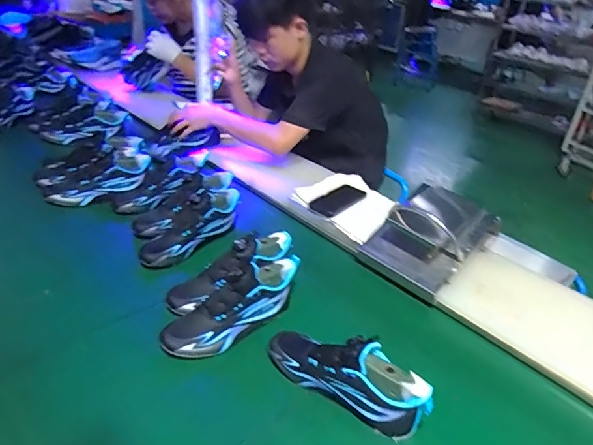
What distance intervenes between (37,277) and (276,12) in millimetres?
915

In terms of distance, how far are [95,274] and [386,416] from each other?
718 millimetres

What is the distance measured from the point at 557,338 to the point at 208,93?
1.26 m

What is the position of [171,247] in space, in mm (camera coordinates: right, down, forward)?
(-283, 57, 1022)

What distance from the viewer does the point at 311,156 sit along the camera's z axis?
1.47 meters

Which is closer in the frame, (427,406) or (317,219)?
(427,406)

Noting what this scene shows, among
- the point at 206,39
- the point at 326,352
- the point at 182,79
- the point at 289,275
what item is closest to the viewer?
the point at 326,352

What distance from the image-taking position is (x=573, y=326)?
0.89 meters

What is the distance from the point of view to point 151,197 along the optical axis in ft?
4.03

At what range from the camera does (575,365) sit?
34.18 inches

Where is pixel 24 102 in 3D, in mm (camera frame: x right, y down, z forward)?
(-1123, -496, 1863)

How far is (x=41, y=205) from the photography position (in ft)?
4.07

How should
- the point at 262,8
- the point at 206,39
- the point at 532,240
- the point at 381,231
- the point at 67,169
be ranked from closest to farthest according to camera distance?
the point at 381,231 < the point at 262,8 < the point at 67,169 < the point at 206,39 < the point at 532,240

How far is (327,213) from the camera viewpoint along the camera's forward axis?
1142 mm

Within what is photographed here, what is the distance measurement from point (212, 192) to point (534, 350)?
769mm

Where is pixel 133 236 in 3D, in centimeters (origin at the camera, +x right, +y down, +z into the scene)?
(-40.1, 3.4, 110.8)

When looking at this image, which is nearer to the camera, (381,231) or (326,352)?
(326,352)

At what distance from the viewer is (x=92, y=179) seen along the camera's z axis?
4.209 feet

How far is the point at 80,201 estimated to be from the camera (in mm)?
1249

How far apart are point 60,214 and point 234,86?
2.138 feet

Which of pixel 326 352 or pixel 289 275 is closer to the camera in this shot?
pixel 326 352

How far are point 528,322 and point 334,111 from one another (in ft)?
2.71

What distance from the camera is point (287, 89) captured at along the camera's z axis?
5.115 feet
